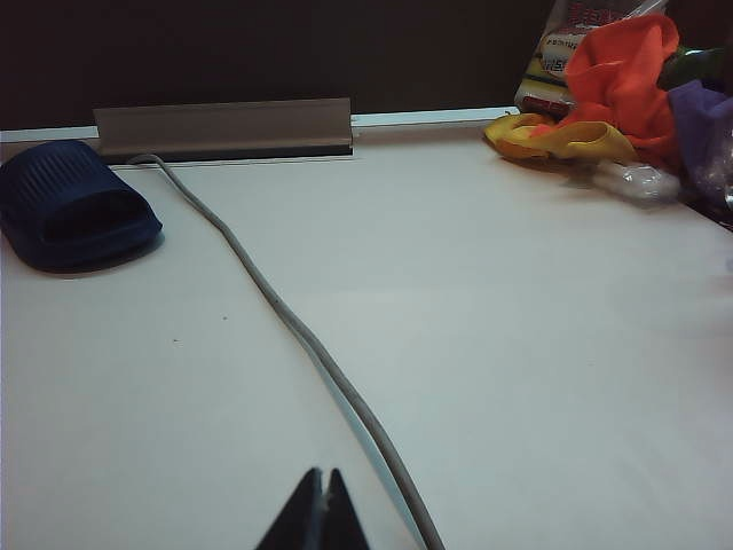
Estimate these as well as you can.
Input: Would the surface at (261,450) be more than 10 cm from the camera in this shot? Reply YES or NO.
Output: YES.
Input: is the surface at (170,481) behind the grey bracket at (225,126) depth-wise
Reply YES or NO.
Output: NO.
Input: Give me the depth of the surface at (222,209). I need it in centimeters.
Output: 56.4 cm.
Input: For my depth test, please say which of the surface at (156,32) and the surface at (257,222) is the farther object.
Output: The surface at (156,32).
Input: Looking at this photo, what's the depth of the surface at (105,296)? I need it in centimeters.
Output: 41.9 cm.
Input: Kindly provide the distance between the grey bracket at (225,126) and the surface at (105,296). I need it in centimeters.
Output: 42.1 cm.
